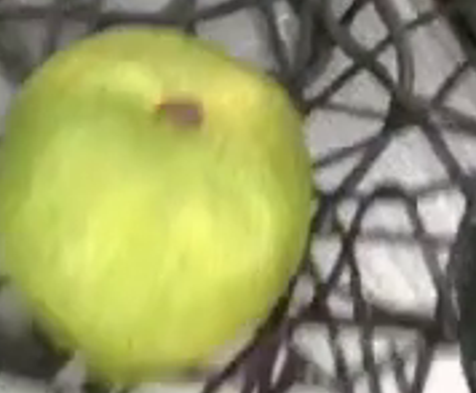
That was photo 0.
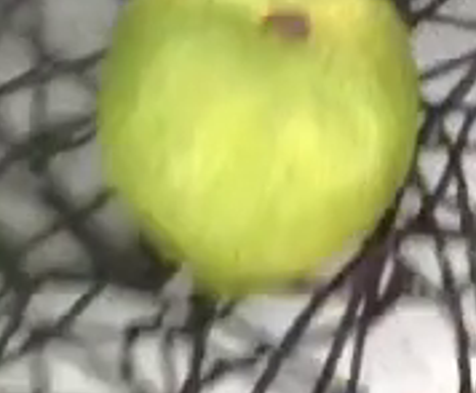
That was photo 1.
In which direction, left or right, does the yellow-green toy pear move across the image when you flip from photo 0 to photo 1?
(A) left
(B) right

B

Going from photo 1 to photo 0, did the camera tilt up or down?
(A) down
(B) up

B

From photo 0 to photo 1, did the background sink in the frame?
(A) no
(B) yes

A

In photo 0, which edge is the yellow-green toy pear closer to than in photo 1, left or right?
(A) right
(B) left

B

